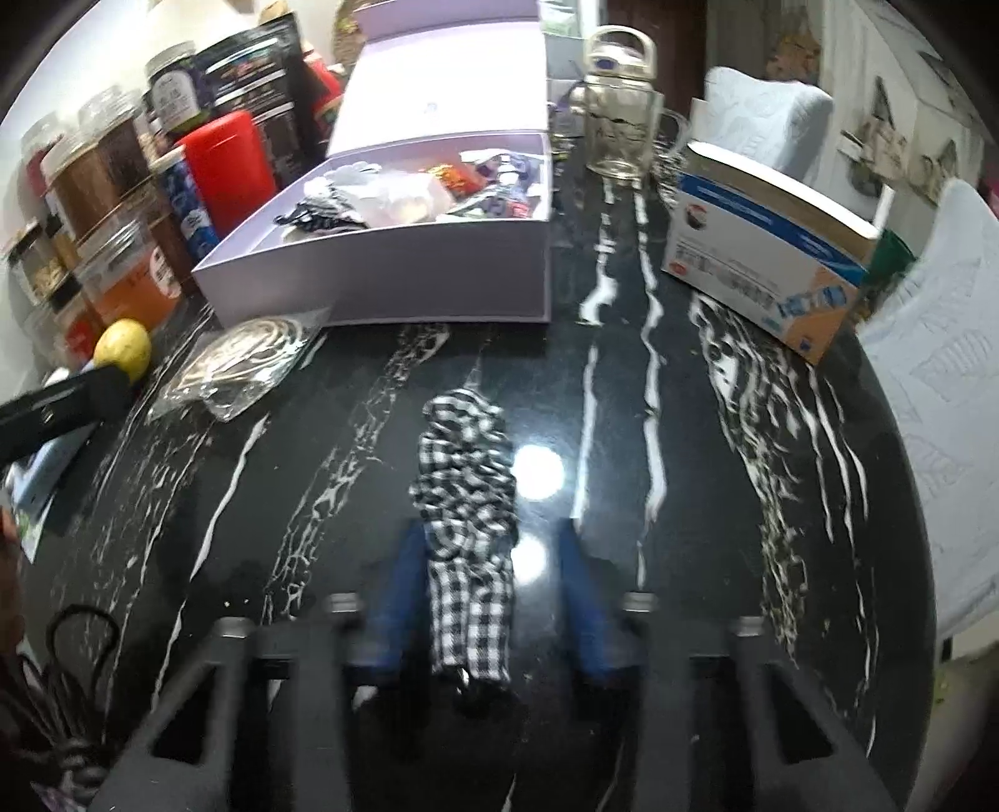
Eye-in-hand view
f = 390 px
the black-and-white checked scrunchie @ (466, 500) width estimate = 3 cm.
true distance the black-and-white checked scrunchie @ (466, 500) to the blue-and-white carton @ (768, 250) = 20 cm.
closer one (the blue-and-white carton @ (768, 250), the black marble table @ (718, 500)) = The black marble table.
